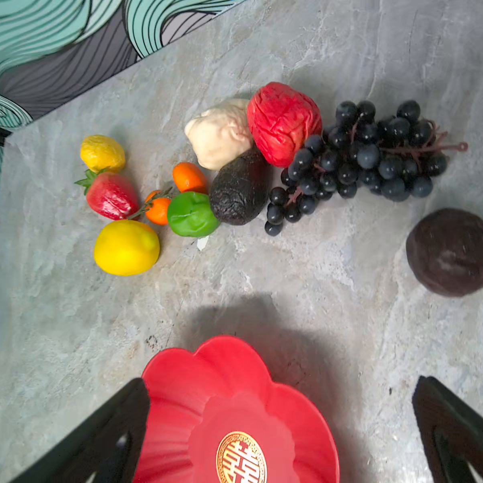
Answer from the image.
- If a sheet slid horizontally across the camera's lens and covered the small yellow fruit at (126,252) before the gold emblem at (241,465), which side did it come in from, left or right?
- Left
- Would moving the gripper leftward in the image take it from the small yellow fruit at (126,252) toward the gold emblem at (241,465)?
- No
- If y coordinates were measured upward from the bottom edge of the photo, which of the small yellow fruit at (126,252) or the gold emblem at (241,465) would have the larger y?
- The small yellow fruit
